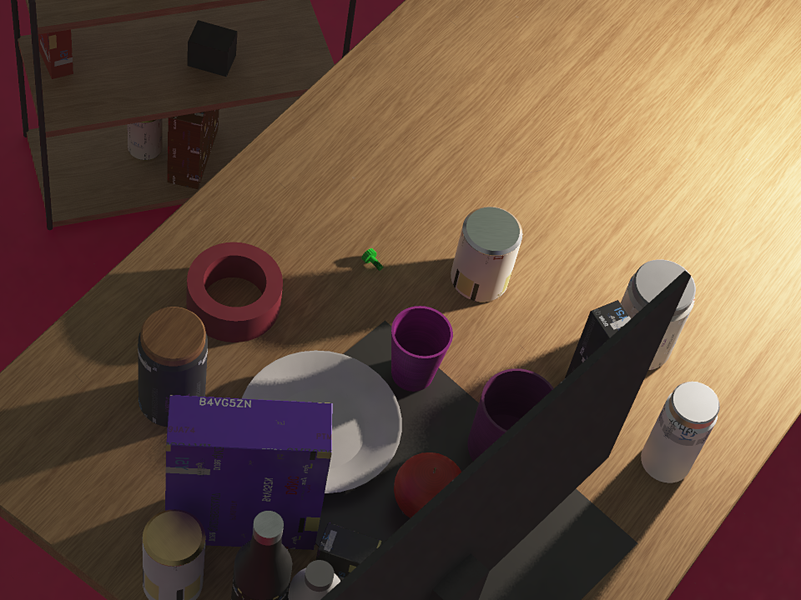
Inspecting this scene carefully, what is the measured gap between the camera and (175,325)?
194.8 centimetres

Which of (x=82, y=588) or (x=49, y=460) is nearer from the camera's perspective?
(x=49, y=460)

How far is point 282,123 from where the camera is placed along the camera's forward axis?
2.320 metres

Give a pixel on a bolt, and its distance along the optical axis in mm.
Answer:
[371, 258], 2199 mm

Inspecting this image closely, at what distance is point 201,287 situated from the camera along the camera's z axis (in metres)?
2.103

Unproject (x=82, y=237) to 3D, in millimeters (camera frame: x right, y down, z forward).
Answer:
(-596, -116, 3271)

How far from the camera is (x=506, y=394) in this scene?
6.773ft

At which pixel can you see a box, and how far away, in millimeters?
(249,465), 1810 millimeters

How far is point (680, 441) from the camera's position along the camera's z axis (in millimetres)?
1997

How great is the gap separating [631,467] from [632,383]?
0.359 m

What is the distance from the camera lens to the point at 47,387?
2.056 m

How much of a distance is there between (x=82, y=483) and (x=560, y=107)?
85.1 cm

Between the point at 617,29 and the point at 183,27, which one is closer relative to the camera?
the point at 617,29

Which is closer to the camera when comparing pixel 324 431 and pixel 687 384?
pixel 324 431

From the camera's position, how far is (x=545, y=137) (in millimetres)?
2361

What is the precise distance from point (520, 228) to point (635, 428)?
0.281 metres

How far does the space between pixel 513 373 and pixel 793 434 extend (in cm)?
134.2

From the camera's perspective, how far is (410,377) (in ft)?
6.820

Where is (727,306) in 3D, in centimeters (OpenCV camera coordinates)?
(42.0, 0.8, 224.1)
